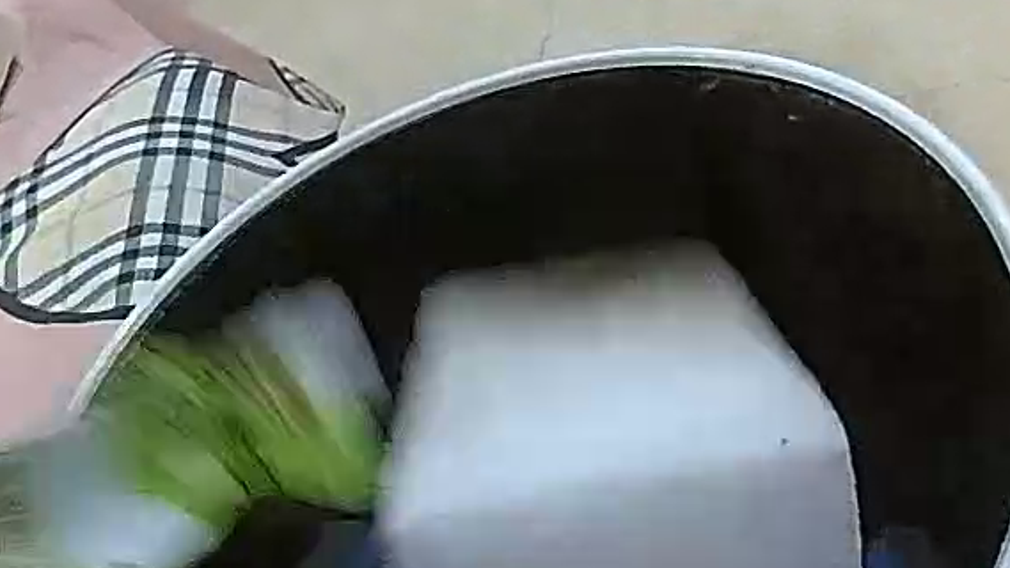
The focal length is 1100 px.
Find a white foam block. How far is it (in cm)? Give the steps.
Pixel: (615, 517)
Opposite edges: (378, 523), (845, 445)
Size in pixels = sqrt((845 - 378)^2 + (523 - 445)^2) = 473 px
Actual size ≈ 4.5 cm
Depth = focal length * actual size / size in pixels = 1100 * 4.5 / 473 = 10.5 cm
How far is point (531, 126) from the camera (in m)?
0.26
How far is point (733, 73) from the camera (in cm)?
23.0
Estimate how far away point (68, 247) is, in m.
0.33
